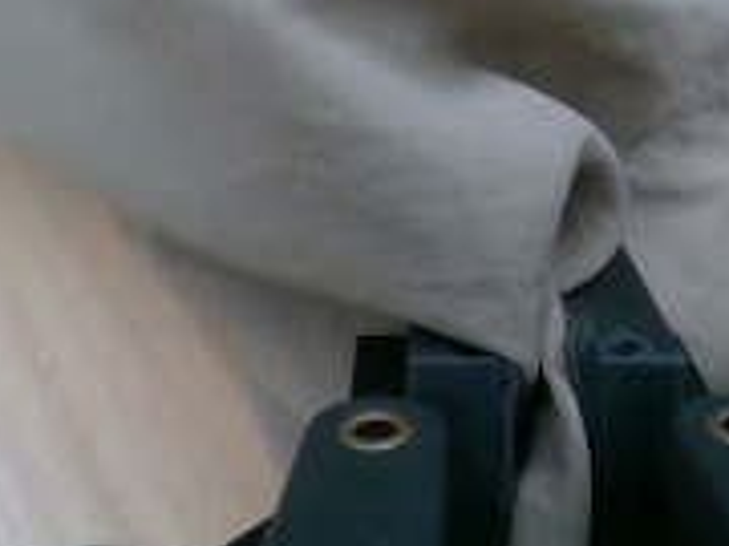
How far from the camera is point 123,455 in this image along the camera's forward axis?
0.157 metres

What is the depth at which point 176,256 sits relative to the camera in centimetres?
17.3

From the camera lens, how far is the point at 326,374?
155mm

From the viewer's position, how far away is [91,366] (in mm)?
162

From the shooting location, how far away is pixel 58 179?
177 millimetres

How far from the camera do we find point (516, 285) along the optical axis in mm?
88

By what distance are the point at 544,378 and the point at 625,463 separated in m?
0.011

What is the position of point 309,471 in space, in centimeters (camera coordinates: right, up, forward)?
(-0.4, -1.5, 6.6)

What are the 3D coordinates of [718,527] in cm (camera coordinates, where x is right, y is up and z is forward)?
(2.5, -1.8, 6.1)

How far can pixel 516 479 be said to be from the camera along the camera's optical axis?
8.3 centimetres

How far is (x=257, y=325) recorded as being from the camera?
0.544ft

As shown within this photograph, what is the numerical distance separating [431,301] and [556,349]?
0.045 ft

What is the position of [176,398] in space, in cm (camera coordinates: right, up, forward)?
(-3.3, -2.2, 16.1)

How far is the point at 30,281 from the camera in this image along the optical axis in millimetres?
167
